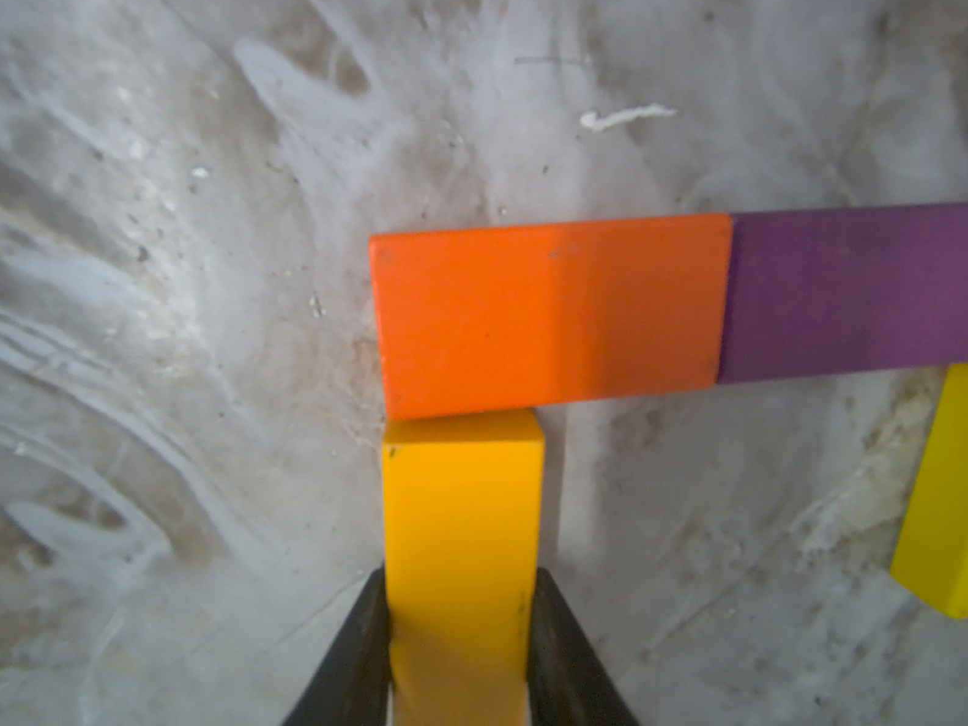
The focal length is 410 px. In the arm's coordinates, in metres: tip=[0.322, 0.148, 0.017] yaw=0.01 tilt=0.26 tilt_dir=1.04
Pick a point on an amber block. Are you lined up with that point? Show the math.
Amber block: at (461, 512)
Where the gripper would land: (463, 590)
Gap right in the picture ≈ -0.002 m
Gap up in the picture ≈ 0.027 m
Picture right, in the arm's axes = (cos(yaw), sin(yaw)) = (cos(0.01), sin(0.01)) = (1.000, 0.010)
Picture up, in the arm's axes = (-sin(yaw), cos(yaw)) = (-0.010, 1.000)
Move = gap right * picture right + gap up * picture up = -0.002 * (1.000, 0.010) + 0.027 * (-0.010, 1.000) = (-0.002, 0.027) m
Target = tip + move = (0.322, 0.148) + (-0.002, 0.027) = (0.320, 0.175) m
Distance to move = sqrt((-0.002)^2 + 0.027^2) = 0.027 m
Lined up (within 0.02 m)? 0.027 >= 0.02, so no
